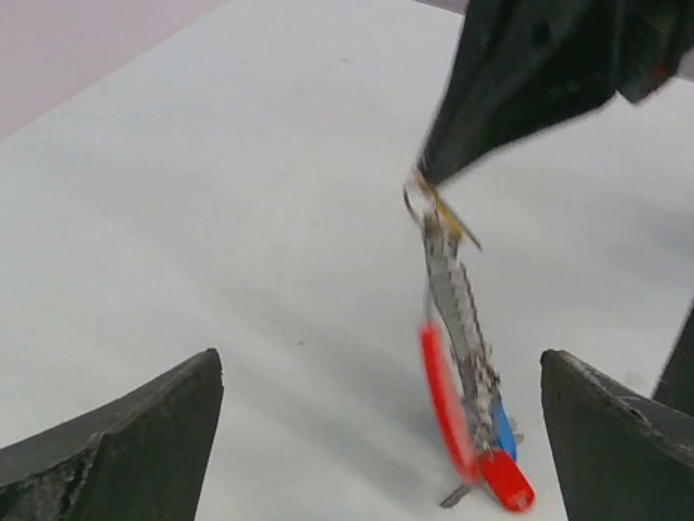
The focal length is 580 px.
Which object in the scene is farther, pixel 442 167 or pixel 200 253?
pixel 200 253

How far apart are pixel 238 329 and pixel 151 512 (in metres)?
0.38

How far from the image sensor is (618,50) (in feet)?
0.63

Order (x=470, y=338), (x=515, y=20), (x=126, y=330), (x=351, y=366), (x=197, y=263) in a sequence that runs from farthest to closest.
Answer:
(x=197, y=263) → (x=126, y=330) → (x=351, y=366) → (x=470, y=338) → (x=515, y=20)

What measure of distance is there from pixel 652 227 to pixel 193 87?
0.54m

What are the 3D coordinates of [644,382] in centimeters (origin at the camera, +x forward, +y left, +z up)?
(42.0, -22.5, -9.2)

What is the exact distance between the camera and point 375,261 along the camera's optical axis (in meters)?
0.52

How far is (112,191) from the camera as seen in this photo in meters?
0.61

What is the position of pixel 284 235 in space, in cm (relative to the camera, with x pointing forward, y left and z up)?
(54.9, 5.7, 2.3)

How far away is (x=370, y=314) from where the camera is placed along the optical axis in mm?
482

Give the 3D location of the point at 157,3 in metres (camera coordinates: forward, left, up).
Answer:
(0.767, 0.237, 0.322)

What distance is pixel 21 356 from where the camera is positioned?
483 mm

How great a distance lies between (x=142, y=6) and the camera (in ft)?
2.47

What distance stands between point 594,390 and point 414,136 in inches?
21.34

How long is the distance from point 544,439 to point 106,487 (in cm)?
36.7

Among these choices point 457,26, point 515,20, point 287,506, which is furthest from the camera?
point 457,26

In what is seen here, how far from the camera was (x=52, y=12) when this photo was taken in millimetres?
669

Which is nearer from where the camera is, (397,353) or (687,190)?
(397,353)

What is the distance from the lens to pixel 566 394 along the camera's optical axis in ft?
0.42

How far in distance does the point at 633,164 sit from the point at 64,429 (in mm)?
595

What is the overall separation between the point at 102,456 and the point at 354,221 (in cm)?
47.2

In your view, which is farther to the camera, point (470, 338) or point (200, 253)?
point (200, 253)

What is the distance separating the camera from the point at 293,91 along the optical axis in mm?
700
